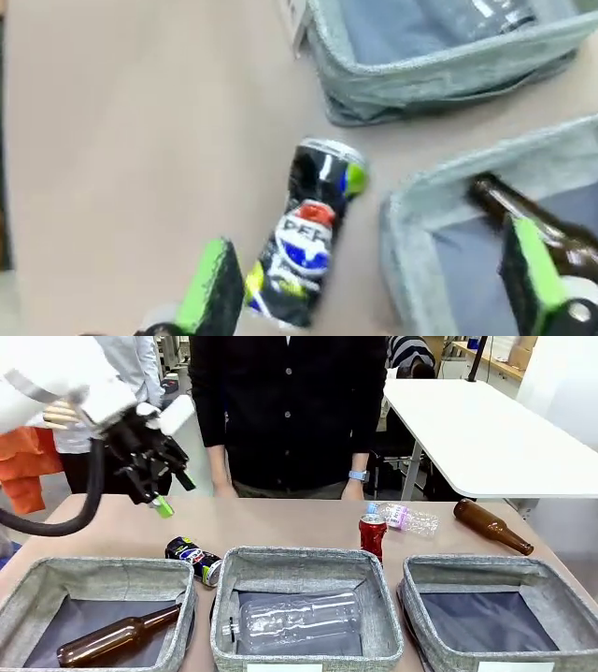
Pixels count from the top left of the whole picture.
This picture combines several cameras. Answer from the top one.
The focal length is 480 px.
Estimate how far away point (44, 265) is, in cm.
38.4
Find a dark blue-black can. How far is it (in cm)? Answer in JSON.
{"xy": [304, 234], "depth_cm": 30.9}
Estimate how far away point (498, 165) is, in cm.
30.0
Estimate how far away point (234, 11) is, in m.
0.420
